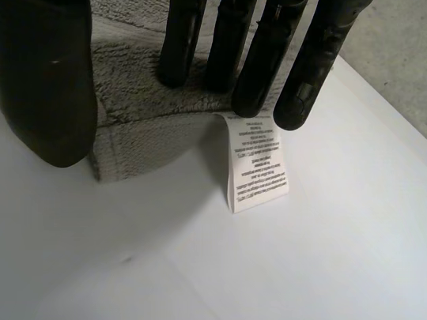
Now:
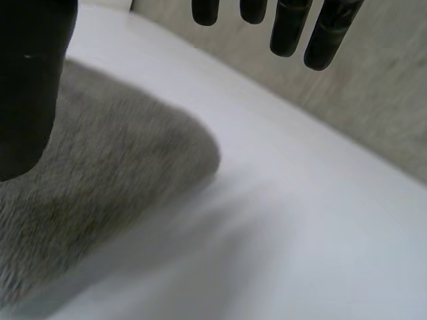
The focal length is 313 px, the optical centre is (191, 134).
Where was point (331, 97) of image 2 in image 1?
out of view
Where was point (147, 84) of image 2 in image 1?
out of view
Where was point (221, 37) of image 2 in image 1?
out of view
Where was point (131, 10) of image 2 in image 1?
out of view
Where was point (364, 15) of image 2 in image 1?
out of view
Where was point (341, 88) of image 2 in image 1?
out of view
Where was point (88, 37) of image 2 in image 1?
out of view
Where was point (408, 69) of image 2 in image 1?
out of view
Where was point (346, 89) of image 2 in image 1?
out of view
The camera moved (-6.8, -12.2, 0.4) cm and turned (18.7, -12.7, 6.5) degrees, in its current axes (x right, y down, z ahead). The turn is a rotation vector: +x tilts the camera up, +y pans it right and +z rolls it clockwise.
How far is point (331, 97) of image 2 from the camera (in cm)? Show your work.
Match in image 1: out of view, so can't triangulate
Estimated depth: about 59.7 cm
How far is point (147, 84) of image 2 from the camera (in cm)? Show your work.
Match in image 1: out of view, so can't triangulate
Estimated depth: about 43.4 cm
